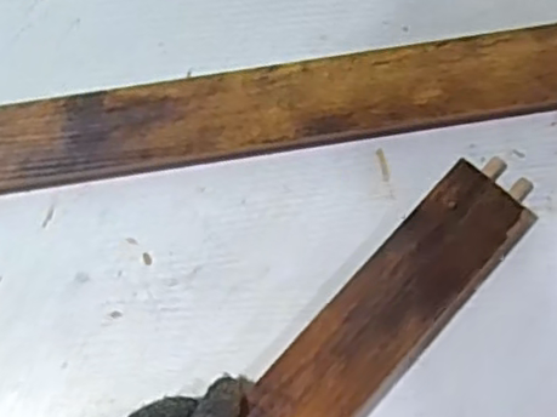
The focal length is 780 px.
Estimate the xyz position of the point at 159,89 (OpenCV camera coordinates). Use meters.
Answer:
(-0.074, -0.075, 0.492)

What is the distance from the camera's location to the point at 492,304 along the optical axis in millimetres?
458

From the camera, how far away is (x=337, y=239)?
47.6 cm

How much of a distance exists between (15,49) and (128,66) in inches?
2.99

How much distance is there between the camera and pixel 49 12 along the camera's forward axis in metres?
0.531

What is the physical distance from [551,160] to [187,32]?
248 millimetres

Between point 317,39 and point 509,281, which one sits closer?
point 509,281

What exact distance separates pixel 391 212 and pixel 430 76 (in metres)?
0.089

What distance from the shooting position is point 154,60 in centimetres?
51.8

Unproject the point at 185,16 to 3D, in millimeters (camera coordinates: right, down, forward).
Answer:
(-62, -128, 523)

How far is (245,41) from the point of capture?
520mm

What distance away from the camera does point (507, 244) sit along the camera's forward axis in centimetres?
45.6

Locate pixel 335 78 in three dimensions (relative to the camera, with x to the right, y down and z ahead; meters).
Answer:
(0.036, -0.082, 0.490)

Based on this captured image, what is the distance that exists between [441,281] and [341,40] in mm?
177

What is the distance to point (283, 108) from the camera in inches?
19.03

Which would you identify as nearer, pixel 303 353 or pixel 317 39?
pixel 303 353

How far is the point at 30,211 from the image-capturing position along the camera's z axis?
485 mm

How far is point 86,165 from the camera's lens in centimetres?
48.3

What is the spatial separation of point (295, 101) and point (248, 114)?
0.100 ft

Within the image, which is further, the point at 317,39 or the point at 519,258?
the point at 317,39

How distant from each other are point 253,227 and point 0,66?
7.95 inches
